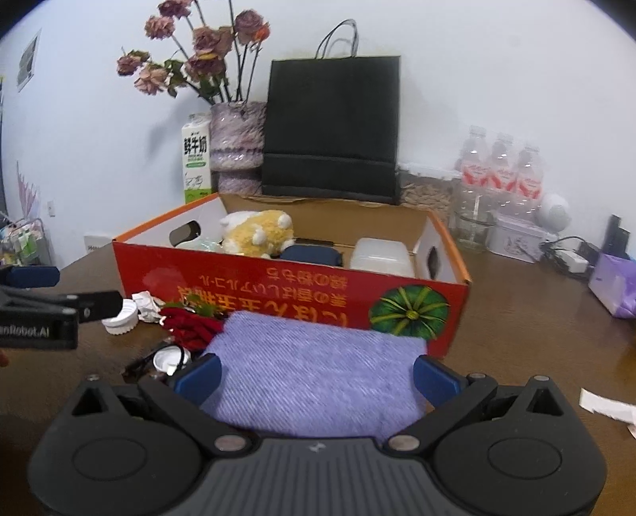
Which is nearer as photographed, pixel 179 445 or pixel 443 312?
pixel 179 445

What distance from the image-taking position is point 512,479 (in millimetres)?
37

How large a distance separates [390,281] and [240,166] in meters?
0.473

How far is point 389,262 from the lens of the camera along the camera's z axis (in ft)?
0.950

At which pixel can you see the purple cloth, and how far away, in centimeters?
(313, 376), 15.7 centimeters

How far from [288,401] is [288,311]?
0.098m

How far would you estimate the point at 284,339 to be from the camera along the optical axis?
186mm

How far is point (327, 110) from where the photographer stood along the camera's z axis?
0.468m

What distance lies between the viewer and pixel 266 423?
0.438 feet

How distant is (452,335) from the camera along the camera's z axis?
0.212m

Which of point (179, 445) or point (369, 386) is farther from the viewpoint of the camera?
point (369, 386)

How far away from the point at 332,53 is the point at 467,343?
0.621 metres

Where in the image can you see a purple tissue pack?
(615, 286)

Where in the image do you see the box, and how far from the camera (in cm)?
(278, 291), 22.5 cm

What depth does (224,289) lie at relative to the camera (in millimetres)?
236

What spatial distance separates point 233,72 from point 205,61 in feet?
0.432

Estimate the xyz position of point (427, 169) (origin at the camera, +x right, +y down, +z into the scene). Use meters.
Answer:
(0.187, -0.202, 0.459)

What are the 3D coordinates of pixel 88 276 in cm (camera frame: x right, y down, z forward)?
(-34.0, -1.5, 33.9)

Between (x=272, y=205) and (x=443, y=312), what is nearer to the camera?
(x=443, y=312)

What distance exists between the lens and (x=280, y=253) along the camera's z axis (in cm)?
37.8
